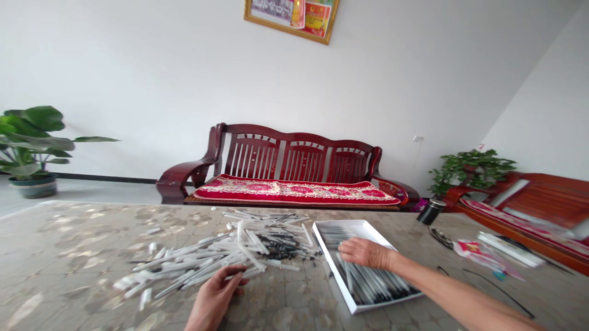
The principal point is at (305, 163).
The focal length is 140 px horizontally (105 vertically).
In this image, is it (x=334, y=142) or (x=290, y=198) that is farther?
(x=334, y=142)

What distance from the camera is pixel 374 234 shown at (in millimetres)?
566

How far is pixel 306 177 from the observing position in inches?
59.26

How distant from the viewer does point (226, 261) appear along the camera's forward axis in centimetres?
38.3

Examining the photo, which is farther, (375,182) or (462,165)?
(462,165)

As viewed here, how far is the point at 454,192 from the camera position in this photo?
5.603 ft

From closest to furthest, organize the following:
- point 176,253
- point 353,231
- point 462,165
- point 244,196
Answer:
1. point 176,253
2. point 353,231
3. point 244,196
4. point 462,165

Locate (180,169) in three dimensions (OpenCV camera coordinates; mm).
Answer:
(-744, 50, 861)

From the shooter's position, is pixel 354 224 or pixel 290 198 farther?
pixel 290 198

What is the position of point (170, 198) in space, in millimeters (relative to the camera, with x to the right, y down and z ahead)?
(-776, 270, 832)

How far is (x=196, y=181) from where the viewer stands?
1.017 metres

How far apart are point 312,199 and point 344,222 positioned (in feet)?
1.402

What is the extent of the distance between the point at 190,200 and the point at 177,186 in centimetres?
13.7

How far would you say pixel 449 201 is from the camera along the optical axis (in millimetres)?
1753

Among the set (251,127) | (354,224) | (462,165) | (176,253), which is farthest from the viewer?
(462,165)

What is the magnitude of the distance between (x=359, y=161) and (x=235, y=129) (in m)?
1.336

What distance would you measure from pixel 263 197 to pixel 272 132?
810 millimetres

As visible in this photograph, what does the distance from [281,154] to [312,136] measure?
38.5cm

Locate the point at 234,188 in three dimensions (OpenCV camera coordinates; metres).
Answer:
(-0.513, 0.241, 1.040)

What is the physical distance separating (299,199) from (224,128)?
102.2 cm

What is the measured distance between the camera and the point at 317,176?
4.978 ft

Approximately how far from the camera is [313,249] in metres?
0.479

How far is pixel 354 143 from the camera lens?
1.592 m
